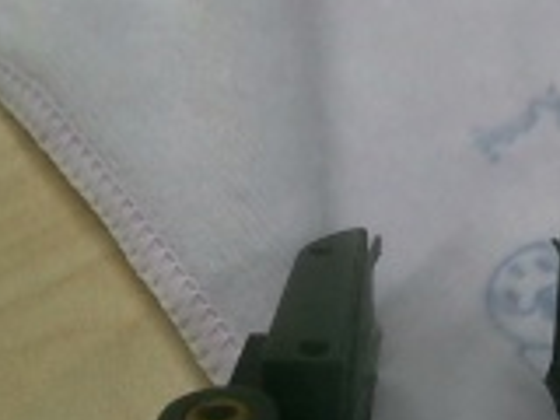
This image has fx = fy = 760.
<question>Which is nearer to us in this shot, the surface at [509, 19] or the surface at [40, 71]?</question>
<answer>The surface at [40, 71].</answer>
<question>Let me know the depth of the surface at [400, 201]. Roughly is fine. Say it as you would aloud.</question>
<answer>Twelve centimetres.</answer>
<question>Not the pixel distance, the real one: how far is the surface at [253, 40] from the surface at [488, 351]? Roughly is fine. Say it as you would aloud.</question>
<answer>Seven centimetres.</answer>
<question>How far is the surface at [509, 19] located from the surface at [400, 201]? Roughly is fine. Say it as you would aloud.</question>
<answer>Six centimetres.</answer>
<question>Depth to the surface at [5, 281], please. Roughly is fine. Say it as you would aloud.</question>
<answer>Twelve centimetres.</answer>
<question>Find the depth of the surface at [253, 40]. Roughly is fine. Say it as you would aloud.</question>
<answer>Fourteen centimetres.</answer>
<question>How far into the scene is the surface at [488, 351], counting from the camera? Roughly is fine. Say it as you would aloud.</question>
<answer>Ten centimetres.</answer>
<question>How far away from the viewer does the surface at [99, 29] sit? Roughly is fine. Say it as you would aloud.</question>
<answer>Thirteen centimetres.</answer>
